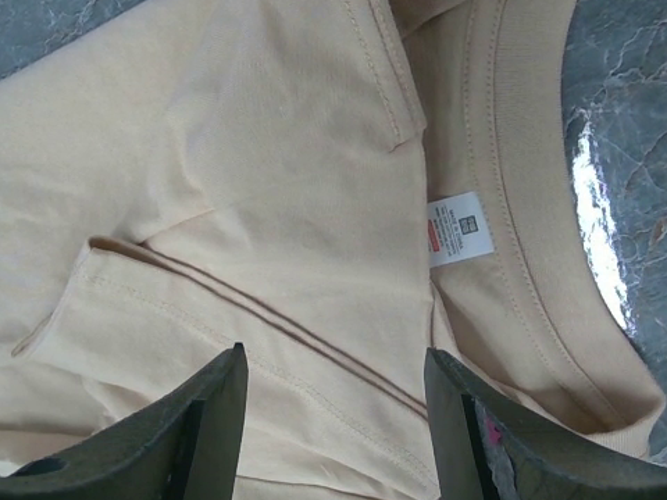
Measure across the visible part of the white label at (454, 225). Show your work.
Actual size ≈ 2.3 cm
Endpoints: (448, 198), (463, 258)
Size in pixels = √((463 − 448)² + (258 − 198)²) = 62 px
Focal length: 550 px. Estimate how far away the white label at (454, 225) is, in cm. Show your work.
Depth = focal length × actual size / size in pixels = 550 × 2.3 / 62 = 20.4 cm
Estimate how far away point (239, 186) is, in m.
0.196
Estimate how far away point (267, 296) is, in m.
0.220
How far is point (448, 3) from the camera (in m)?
0.175
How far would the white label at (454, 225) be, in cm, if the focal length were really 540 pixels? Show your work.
Depth = focal length × actual size / size in pixels = 540 × 2.3 / 62 = 20.0 cm
